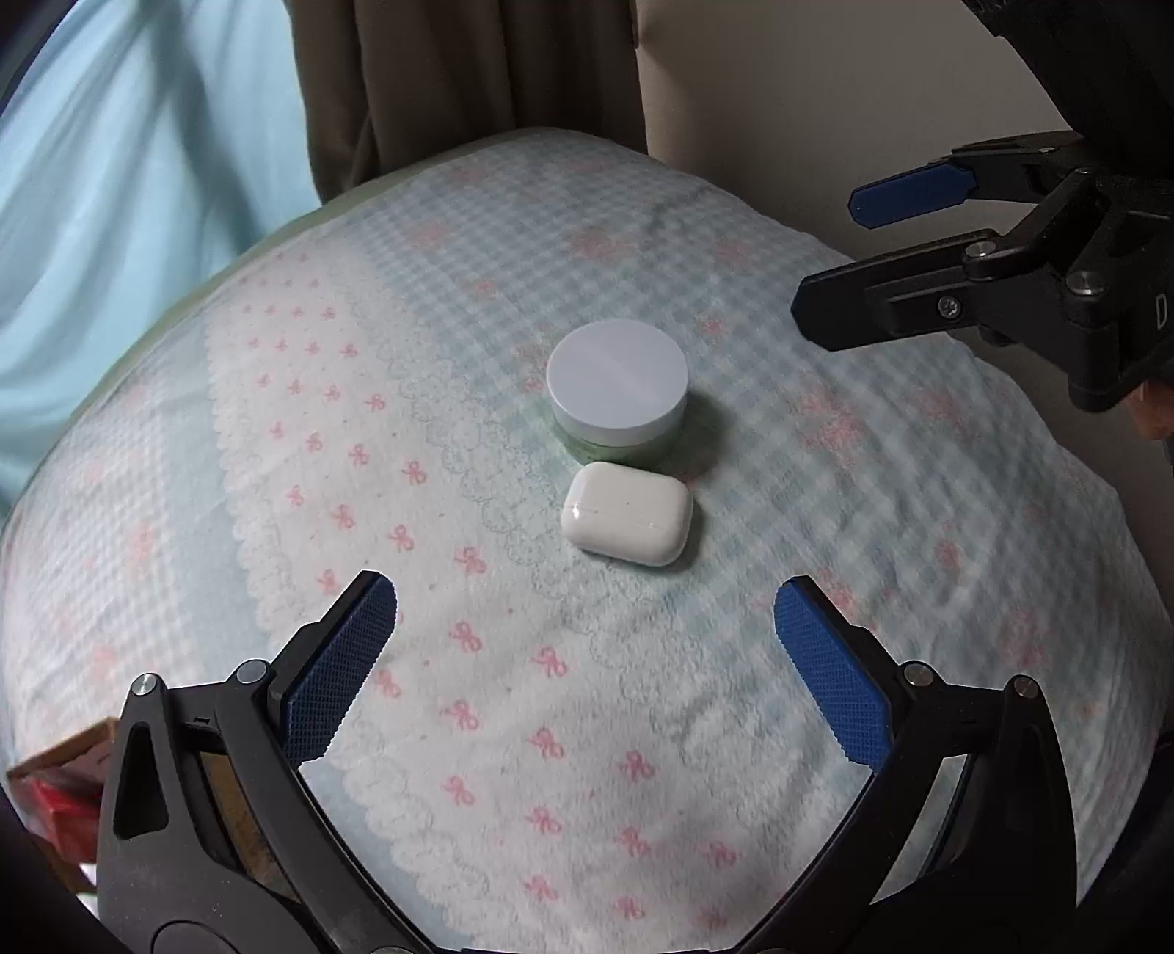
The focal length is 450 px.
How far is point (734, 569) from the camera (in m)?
0.20
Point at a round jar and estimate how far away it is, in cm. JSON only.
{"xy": [617, 379], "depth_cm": 20.7}
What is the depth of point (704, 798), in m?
0.14
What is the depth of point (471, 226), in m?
0.35
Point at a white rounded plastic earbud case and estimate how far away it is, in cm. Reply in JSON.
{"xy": [629, 514], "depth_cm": 19.7}
